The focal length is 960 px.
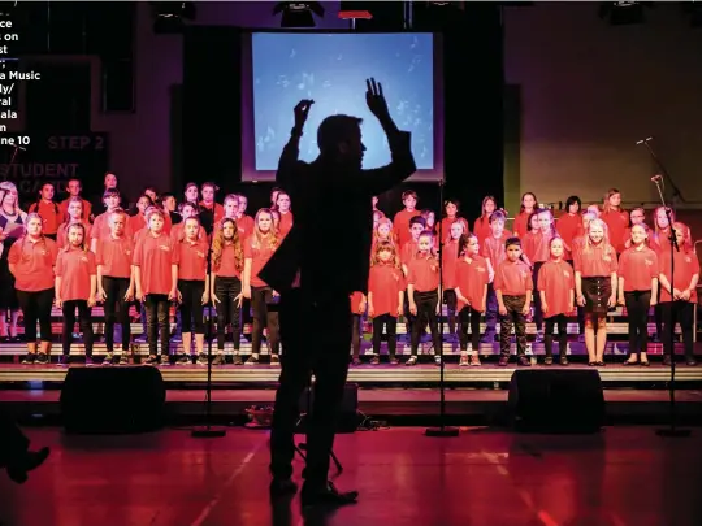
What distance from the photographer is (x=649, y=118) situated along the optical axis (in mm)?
14722

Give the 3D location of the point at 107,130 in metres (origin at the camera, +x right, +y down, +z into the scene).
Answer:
(-3.62, -1.97, 14.22)

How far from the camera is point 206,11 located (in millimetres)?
14305

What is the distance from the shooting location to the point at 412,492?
16.4 feet

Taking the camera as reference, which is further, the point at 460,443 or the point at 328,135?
the point at 460,443

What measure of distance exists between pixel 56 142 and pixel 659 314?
8.56 meters

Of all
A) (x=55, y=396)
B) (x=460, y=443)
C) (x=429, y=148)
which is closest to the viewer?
(x=460, y=443)

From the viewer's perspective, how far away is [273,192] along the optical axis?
35.9ft

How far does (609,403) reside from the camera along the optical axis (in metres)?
8.38

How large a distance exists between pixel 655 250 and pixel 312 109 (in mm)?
5069

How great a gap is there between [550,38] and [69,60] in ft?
23.8

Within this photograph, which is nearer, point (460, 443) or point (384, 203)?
point (460, 443)

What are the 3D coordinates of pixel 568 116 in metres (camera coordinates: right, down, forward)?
(3.34, -2.25, 14.74)

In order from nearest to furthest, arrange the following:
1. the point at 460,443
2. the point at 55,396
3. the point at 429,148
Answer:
the point at 460,443 → the point at 55,396 → the point at 429,148

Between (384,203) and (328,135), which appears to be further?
(384,203)

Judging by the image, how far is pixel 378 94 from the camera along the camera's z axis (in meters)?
4.50

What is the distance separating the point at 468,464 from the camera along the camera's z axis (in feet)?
19.5

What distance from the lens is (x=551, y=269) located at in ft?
33.1

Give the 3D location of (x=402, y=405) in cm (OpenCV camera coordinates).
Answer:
(45, 126, 846)

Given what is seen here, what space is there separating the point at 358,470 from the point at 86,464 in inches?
67.5

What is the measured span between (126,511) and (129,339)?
5.74 meters

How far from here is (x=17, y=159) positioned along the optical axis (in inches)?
536

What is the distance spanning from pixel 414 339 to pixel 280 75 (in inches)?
198
